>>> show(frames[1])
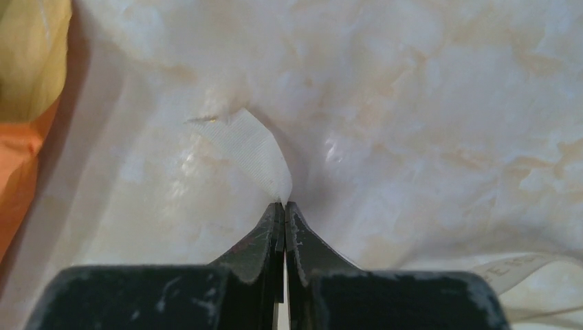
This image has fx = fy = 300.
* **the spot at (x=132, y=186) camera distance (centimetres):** 14.7
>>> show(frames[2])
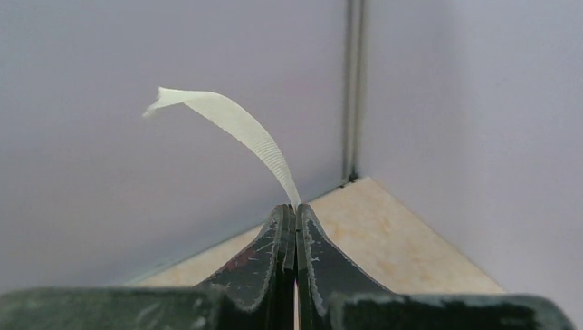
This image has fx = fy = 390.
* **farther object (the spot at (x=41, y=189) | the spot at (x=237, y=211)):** spot at (x=237, y=211)
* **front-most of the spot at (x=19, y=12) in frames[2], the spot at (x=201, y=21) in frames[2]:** spot at (x=19, y=12) in frames[2]
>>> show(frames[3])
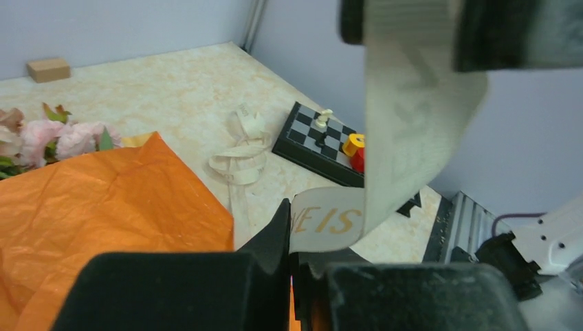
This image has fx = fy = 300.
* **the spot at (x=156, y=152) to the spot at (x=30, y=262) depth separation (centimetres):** 15.2
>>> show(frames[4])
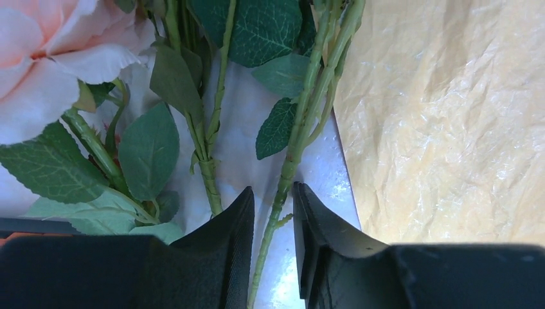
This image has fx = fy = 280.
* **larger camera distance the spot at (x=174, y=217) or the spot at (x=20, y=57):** spot at (x=174, y=217)
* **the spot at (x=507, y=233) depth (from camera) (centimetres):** 16.3
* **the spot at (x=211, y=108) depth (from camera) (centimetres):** 12.9
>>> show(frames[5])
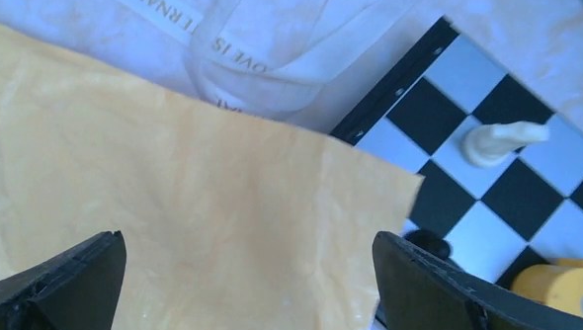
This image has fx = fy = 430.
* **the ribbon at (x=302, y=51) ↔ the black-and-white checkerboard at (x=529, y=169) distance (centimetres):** 15.9
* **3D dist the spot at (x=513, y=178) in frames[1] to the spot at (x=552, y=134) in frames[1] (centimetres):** 2.7
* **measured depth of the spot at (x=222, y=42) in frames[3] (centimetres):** 82.1
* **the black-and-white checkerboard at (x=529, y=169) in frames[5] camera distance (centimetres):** 25.5
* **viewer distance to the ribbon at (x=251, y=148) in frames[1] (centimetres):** 14.2
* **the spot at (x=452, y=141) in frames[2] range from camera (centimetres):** 61.2
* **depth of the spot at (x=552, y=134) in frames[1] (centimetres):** 14.4
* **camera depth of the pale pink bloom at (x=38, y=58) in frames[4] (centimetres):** 7.3
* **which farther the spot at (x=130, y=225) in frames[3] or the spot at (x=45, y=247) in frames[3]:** spot at (x=130, y=225) in frames[3]
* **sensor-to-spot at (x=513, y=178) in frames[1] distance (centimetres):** 15.1
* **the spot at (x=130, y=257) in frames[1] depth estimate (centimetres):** 16.0
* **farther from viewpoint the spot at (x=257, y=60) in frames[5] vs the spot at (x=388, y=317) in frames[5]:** spot at (x=257, y=60) in frames[5]
